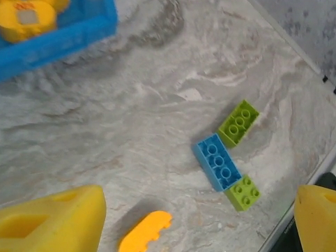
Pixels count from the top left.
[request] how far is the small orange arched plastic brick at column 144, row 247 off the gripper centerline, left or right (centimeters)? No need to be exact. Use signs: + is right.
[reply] -5
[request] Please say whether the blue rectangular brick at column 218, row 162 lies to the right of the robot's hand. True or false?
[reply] true
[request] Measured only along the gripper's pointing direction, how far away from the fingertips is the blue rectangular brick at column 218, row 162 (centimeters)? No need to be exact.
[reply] 20
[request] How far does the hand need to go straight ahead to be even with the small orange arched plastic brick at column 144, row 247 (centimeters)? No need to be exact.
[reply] 10
